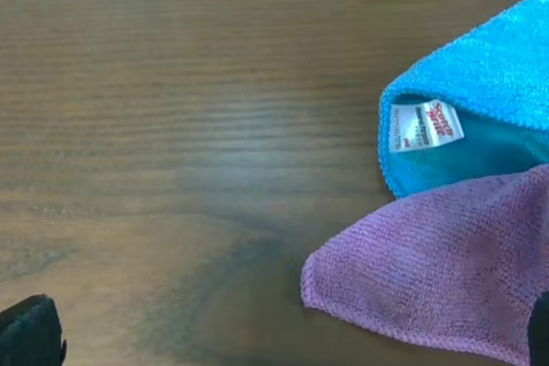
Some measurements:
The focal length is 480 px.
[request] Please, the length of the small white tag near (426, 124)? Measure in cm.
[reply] 2.7 cm.
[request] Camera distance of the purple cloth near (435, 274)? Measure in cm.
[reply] 16.2 cm.
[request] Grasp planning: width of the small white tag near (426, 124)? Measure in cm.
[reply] 1.9 cm.
